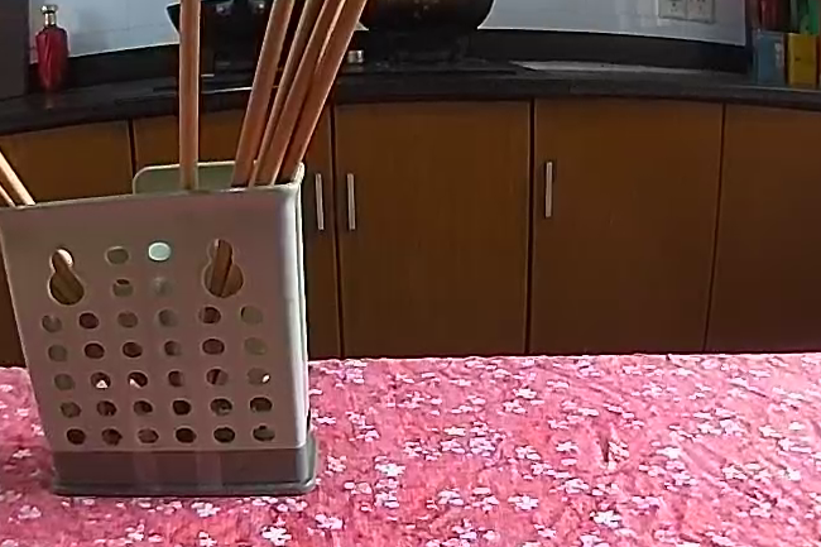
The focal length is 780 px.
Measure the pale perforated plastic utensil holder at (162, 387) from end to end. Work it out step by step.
True size: about 15.7 cm
Edge pixels: (147, 168), (164, 494)
Size in the image = sqrt((164 - 147)^2 + (494 - 168)^2) = 326 px
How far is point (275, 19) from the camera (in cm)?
26.0
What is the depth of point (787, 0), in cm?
173.0
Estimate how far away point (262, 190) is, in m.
0.299
